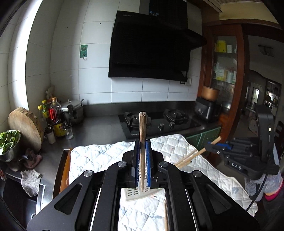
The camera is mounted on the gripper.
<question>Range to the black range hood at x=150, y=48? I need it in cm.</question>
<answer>~90.8 centimetres</answer>
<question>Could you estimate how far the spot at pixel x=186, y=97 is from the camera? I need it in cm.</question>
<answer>~138.7 centimetres</answer>
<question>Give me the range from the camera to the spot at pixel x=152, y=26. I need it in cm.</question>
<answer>~70.1 centimetres</answer>
